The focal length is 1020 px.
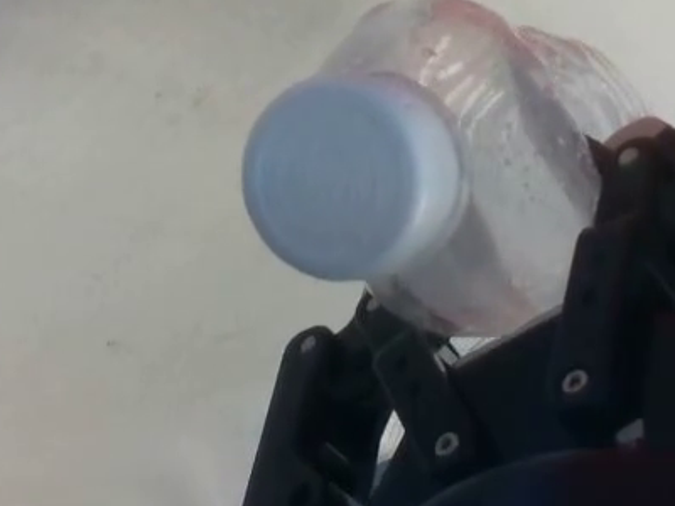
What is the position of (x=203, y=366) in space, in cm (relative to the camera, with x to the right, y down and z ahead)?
(-7.3, 6.2, 55.6)

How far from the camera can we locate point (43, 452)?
54.7 cm

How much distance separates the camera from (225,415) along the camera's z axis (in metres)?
0.621

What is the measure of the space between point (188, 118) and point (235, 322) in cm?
16.7

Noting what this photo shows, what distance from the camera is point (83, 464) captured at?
581mm

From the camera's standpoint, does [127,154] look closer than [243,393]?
Yes

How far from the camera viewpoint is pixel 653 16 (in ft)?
1.618

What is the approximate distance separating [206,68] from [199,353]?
20.7 cm

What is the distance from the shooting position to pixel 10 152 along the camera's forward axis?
1.187 ft

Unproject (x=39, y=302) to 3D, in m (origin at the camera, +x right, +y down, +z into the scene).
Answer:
(-0.125, 0.021, 0.439)

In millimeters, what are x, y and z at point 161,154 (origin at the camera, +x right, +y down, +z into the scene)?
(-67, -38, 400)

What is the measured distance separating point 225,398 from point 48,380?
13.3 centimetres

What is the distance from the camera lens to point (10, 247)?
1.318 ft

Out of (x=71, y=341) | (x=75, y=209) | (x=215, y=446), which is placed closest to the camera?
(x=75, y=209)

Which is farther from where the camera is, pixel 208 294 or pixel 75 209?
pixel 208 294

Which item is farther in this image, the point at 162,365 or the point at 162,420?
the point at 162,420

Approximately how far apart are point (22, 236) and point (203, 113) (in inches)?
3.30

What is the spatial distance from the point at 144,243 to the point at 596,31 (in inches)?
8.96

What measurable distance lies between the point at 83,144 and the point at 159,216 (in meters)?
0.062

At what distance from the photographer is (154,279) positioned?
466 mm

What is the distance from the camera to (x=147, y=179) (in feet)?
1.339

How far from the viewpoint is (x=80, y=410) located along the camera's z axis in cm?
53.0

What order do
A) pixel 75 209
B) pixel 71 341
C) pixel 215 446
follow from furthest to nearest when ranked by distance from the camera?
1. pixel 215 446
2. pixel 71 341
3. pixel 75 209
